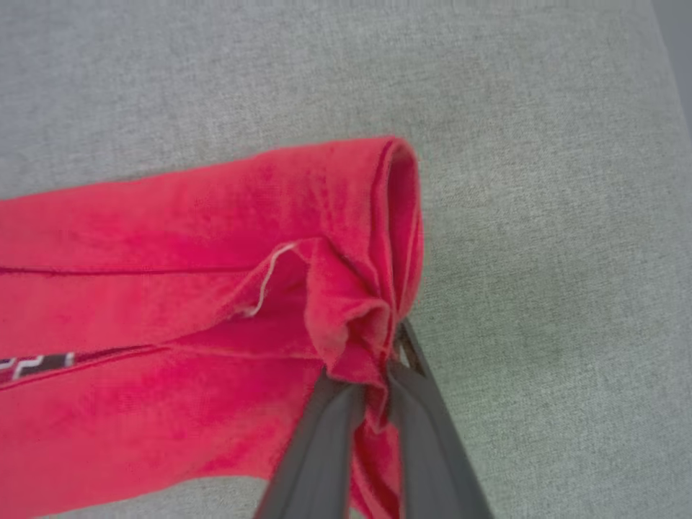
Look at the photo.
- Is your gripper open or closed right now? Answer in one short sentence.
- It looks closed, with its fingers pinched together.
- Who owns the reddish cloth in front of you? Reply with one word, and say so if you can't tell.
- Unknown
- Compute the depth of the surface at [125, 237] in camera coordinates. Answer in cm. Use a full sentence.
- The camera sees the surface at [125, 237] at a depth of 14.0 centimetres.
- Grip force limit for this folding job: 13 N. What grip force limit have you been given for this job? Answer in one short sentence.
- The grip force limit is 13 N.
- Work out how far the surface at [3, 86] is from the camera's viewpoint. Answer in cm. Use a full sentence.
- The depth of the surface at [3, 86] is 16.4 centimetres.
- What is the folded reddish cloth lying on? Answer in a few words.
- On a grey fabric-like surface.
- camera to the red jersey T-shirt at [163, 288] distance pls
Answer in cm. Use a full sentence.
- The estimated depth of the red jersey T-shirt at [163, 288] from the camera is 14.3 centimetres.
